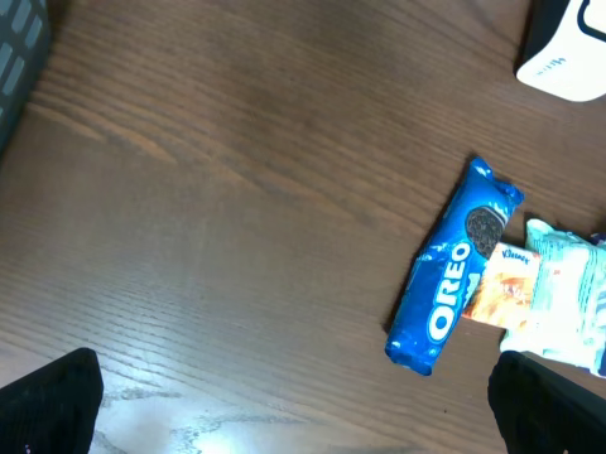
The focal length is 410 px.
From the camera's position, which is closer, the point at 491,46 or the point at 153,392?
the point at 153,392

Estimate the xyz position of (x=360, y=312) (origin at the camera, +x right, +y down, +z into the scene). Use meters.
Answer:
(0.051, 0.076, 0.369)

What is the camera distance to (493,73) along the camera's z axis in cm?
39.7

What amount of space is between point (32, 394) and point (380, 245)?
1.067 ft

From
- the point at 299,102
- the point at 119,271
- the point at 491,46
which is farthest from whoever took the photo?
the point at 491,46

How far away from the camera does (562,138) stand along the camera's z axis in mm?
410

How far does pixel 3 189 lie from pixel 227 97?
19.6 cm

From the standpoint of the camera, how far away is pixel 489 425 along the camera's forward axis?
38.9 centimetres

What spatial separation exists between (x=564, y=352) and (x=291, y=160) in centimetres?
30.1

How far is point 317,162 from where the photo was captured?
0.365 m

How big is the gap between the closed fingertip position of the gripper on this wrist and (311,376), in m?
0.282

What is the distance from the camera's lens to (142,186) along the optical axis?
338 mm

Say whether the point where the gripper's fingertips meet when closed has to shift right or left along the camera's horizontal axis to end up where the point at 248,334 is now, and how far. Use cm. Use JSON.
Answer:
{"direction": "left", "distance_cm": 4.4}

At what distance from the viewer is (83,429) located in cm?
8.8

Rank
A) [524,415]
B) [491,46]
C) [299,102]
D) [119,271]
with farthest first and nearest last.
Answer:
[491,46] > [299,102] > [119,271] > [524,415]

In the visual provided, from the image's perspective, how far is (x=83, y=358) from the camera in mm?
89

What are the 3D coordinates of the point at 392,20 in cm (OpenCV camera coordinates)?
(8.2, -19.1, 37.9)

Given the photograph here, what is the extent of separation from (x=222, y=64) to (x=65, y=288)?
0.228 metres

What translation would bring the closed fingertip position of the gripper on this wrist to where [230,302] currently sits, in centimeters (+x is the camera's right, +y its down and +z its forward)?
(-5.9, 3.0, 25.4)

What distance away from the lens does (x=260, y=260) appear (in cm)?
35.4

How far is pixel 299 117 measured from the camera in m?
0.363

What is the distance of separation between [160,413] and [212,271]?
0.124m

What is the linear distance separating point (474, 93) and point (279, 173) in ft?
0.665

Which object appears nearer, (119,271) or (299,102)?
(119,271)

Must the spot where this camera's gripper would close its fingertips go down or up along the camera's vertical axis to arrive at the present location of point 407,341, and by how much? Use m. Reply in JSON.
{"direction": "down", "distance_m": 0.063}

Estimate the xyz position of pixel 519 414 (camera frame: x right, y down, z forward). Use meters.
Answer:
(0.044, 0.038, 0.084)
